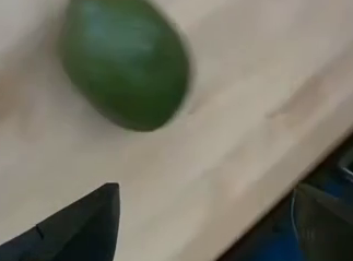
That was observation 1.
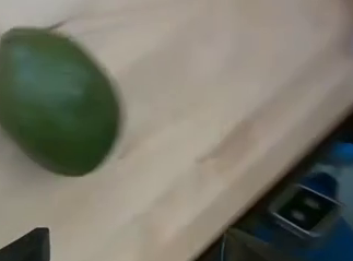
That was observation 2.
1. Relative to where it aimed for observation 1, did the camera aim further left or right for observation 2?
Right
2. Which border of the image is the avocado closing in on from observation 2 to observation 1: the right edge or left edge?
Right edge
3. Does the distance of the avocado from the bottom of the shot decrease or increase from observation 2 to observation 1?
Increase
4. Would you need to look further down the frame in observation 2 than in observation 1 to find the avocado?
Yes
